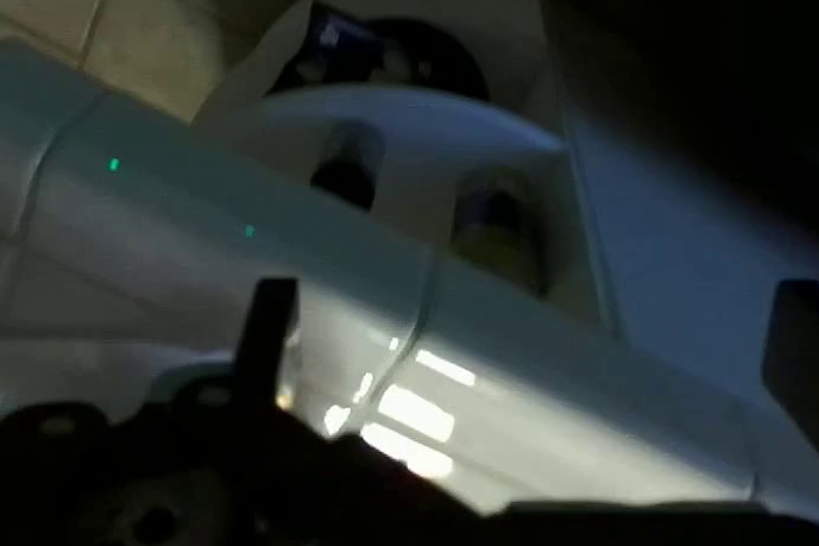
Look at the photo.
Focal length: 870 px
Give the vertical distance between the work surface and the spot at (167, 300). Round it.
0 centimetres
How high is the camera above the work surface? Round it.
28 centimetres
